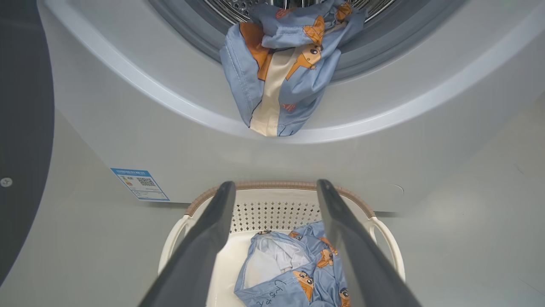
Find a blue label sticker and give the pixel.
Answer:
(140, 183)

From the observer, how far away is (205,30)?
19.4 centimetres

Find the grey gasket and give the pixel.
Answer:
(374, 47)

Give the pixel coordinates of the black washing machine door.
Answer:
(21,128)
